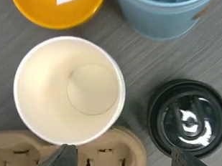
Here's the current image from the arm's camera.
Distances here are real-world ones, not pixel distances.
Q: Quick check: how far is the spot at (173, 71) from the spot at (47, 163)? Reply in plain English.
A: Measured in 3D, the distance from the spot at (173, 71) to the spot at (47, 163) is 27.1 cm.
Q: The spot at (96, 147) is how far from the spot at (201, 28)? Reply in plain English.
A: The spot at (96, 147) lies at a distance from the spot at (201, 28) of about 19.6 cm.
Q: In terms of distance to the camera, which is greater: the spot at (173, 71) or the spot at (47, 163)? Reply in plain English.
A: Comparing the spot at (173, 71) with the spot at (47, 163), the object at greater depth is the spot at (173, 71).
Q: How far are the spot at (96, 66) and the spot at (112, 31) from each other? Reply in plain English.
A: distance from the spot at (96, 66) to the spot at (112, 31) is roughly 6.0 cm
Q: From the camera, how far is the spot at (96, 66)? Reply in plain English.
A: The estimated depth of the spot at (96, 66) from the camera is 33.6 cm.
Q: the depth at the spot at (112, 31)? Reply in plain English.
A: The z-distance from the camera to the spot at (112, 31) is 36.9 cm.
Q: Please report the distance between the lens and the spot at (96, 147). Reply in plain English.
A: The distance from the camera to the spot at (96, 147) comes out to 33.7 cm.
